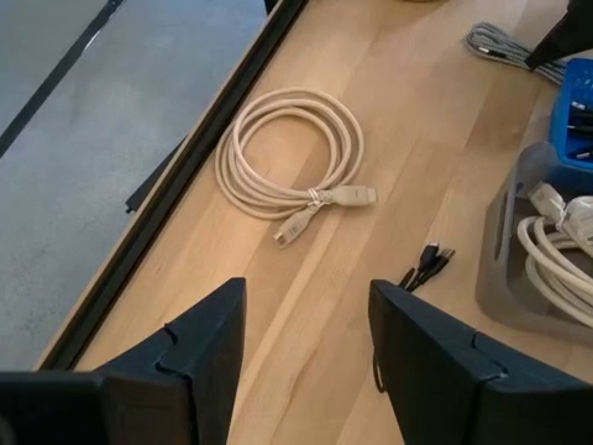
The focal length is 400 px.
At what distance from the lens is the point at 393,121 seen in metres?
0.44

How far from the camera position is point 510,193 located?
1.073 ft

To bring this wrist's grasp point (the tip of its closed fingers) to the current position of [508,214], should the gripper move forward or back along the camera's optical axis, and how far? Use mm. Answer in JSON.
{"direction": "forward", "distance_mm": 210}

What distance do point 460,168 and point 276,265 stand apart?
0.21 m

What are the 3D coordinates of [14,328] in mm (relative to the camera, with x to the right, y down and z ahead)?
(-916, 343, 1223)

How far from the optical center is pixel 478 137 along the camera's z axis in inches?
16.75

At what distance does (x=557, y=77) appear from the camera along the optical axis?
1.435 ft

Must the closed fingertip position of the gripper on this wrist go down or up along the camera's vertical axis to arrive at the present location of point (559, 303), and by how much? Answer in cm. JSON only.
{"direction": "down", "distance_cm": 3.5}

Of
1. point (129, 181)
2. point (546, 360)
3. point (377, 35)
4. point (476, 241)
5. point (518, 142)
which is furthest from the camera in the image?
point (129, 181)

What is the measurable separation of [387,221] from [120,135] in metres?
1.36

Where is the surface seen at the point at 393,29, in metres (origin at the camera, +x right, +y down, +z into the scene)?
(0.114, -0.231, 0.485)

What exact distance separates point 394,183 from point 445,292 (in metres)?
0.12

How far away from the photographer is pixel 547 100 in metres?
0.44

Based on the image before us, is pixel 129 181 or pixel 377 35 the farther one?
pixel 129 181

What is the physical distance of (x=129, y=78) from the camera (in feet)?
5.18

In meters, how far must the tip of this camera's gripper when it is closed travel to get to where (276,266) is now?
0.28

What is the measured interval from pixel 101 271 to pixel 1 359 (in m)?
1.16

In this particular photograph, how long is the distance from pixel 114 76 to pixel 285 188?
1517mm

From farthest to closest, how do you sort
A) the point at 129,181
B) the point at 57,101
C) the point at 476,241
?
1. the point at 57,101
2. the point at 129,181
3. the point at 476,241

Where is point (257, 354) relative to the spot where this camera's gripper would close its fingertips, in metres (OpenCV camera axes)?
(-0.038, 0.099, 0.248)

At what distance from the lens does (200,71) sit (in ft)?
5.12

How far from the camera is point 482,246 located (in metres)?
0.38

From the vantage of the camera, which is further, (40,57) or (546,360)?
(40,57)

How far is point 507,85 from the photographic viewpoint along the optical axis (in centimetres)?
44.6

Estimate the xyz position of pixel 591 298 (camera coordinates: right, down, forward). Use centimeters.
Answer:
(19.3, 5.0, 27.3)

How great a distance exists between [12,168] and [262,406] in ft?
5.19
